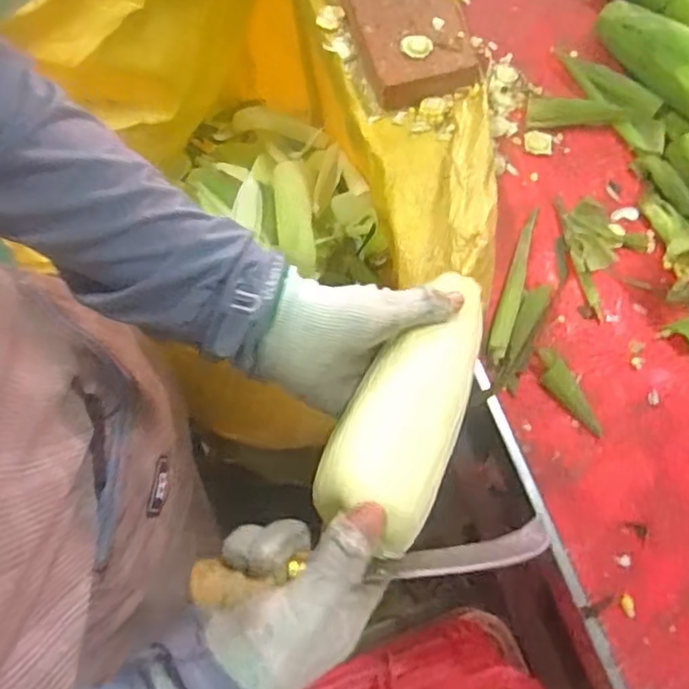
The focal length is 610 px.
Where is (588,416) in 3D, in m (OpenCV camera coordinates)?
(0.215, 0.054, 0.570)

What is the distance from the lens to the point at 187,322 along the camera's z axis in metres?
0.354

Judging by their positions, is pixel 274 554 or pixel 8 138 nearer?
pixel 8 138

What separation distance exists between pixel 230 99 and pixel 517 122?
1.902 ft

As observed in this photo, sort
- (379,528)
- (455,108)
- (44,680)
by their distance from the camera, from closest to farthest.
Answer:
(44,680) → (379,528) → (455,108)

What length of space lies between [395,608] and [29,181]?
1042mm

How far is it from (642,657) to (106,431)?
448 millimetres

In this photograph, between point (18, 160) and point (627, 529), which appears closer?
point (18, 160)

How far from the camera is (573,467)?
577 millimetres

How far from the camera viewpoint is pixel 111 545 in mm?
415

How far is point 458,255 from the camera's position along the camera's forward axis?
1.821ft

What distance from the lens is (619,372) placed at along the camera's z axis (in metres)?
0.591

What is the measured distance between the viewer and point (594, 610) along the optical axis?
551 millimetres

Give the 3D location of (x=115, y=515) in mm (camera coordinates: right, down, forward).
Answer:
(-146, 101, 419)

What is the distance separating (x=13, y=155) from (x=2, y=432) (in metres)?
0.148

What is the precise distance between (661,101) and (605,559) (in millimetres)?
444

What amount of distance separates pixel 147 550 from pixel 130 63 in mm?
527

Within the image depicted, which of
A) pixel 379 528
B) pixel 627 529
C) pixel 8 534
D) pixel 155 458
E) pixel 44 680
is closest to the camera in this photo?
pixel 8 534

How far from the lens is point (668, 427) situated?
580 millimetres

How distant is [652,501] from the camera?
1.865ft

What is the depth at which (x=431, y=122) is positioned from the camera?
0.627 metres

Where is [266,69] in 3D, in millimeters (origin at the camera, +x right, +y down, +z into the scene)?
(-166, -586, 1196)

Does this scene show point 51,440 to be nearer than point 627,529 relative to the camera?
Yes
